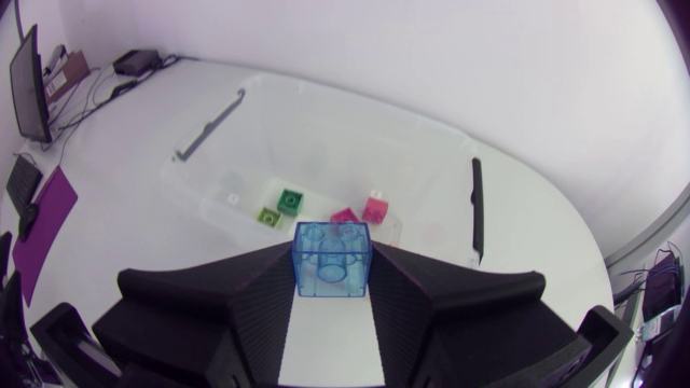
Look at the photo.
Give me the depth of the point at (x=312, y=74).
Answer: 58.9 cm.
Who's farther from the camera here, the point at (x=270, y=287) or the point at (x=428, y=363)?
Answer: The point at (x=270, y=287).
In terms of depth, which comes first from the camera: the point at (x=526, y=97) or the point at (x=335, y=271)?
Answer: The point at (x=335, y=271).
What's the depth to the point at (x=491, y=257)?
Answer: 34.7 cm.
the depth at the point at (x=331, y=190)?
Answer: 37.7 cm.
